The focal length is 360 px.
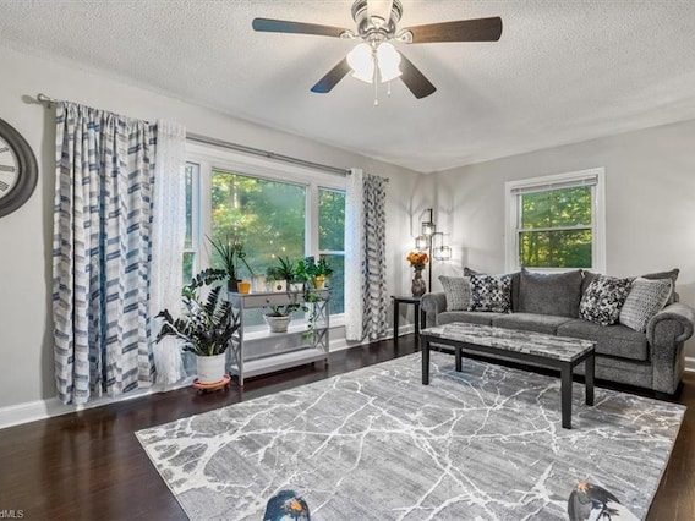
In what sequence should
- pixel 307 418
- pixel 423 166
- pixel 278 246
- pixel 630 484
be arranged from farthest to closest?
pixel 423 166
pixel 278 246
pixel 307 418
pixel 630 484

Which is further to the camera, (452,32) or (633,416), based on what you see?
(633,416)

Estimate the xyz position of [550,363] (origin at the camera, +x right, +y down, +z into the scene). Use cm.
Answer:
(137, 70, 236)

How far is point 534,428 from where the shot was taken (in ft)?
7.54

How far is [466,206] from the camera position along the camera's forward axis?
5228 mm

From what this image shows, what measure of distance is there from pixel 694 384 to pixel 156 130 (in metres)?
5.15

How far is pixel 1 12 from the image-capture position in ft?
7.09

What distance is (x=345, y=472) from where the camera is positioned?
1890 millimetres

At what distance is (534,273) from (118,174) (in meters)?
4.40

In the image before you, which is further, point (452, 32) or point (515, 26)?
point (515, 26)

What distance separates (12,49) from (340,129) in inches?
101

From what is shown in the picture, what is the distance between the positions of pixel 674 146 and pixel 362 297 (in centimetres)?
372

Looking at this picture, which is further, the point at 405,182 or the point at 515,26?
the point at 405,182

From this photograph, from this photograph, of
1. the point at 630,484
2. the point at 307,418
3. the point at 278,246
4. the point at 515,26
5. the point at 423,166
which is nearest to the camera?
the point at 630,484

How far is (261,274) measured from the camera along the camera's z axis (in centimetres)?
384

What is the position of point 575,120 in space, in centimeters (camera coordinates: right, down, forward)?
(232, -142, 352)

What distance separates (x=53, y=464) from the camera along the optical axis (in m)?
2.06

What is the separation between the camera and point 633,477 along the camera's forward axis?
5.78 feet

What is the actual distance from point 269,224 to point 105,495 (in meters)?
2.72

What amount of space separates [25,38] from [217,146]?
1403mm

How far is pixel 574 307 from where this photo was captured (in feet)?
12.3

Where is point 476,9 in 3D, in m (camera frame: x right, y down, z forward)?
(0.72, -1.40, 1.96)

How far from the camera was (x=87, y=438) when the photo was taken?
2.35 metres
